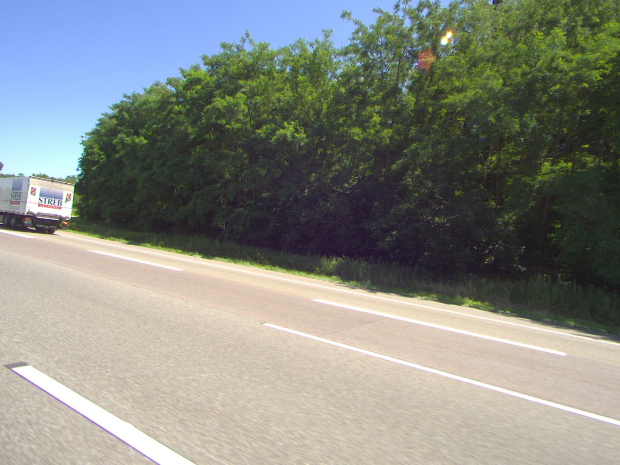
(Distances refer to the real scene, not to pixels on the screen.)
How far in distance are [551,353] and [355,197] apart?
18.0m

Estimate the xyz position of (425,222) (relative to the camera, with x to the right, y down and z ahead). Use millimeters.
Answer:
(6508, -553, 21489)

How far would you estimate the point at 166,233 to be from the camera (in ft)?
119

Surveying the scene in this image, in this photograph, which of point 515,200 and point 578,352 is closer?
point 578,352

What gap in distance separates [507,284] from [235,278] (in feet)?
44.0

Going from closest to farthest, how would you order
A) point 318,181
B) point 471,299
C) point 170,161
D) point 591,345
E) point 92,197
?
point 591,345 < point 471,299 < point 318,181 < point 170,161 < point 92,197

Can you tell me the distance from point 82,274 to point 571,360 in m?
11.4

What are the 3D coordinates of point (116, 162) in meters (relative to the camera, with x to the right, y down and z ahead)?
(-20.20, -7.01, 40.36)

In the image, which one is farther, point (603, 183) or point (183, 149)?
point (183, 149)

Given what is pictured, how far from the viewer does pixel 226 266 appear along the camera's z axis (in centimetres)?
1920

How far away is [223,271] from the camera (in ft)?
52.2

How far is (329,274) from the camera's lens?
20.1 metres

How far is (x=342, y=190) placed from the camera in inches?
998

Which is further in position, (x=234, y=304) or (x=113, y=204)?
(x=113, y=204)

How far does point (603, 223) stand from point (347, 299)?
11774 mm

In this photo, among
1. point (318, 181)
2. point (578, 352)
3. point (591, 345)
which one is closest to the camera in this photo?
point (578, 352)

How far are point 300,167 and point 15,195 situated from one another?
18689 millimetres

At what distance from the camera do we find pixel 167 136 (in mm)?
35360

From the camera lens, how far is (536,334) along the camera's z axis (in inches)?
395

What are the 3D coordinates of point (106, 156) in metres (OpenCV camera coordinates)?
(-21.69, -7.83, 41.40)

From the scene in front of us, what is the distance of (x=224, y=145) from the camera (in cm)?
2784

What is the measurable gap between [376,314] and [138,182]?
29438mm

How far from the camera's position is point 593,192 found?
50.6 ft
